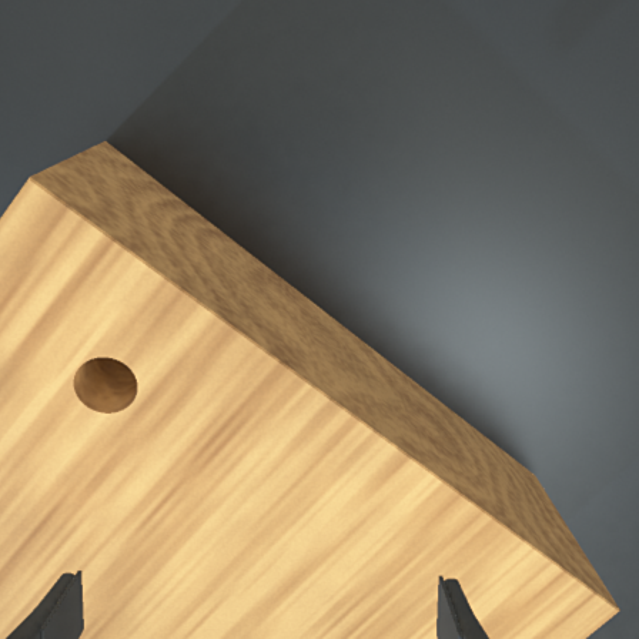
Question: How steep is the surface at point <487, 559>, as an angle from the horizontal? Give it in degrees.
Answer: approx. 0 deg

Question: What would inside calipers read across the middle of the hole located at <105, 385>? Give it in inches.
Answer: approx. 0.6 inches

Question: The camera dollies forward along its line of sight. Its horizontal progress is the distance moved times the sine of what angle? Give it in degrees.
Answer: approx. 23 deg

